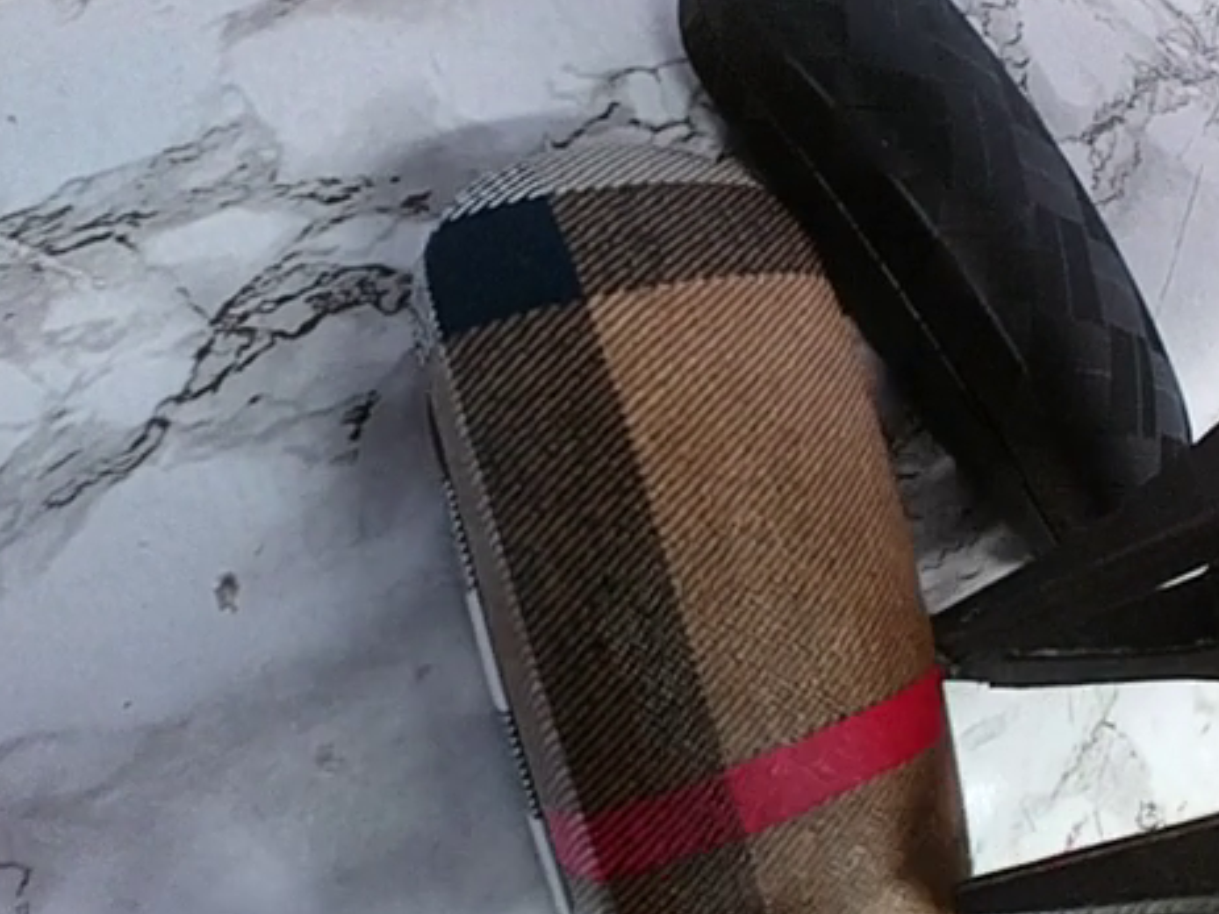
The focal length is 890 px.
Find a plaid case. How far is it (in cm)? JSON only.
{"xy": [688, 549], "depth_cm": 10.5}
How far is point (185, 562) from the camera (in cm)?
10.9
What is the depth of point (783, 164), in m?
0.147
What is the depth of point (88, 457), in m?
0.102
